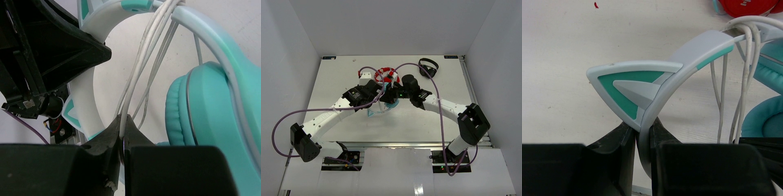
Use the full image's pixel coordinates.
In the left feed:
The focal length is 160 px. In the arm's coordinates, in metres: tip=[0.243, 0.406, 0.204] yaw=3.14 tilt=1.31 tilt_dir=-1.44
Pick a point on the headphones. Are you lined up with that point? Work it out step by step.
Headphones: pixel (228, 122)
Spot straight below the gripper: (172, 142)
Offset right in the image ≈ 0.080 m
Offset up in the image ≈ -0.022 m (measured parallel to the ground, though from here the point appears above the landing spot)
Image right, in the arm's axes = (cos(yaw), sin(yaw)) = (cos(3.14), sin(3.14)) = (-1.000, 0.002)
Image up, in the arm's axes = (-sin(yaw), cos(yaw)) = (-0.002, -1.000)
Move = offset right × image right + offset up × image up = 0.080 × (-1.000, 0.002) + (-0.022) × (-0.002, -1.000) = (-0.080, 0.022) m
Goal = tip + move = (0.243, 0.406) + (-0.080, 0.022) = (0.163, 0.428) m
Length of the move = √((-0.080)² + 0.022²) = 0.083 m
Lined up (within 0.02 m)? 0.083 ≥ 0.02, so no
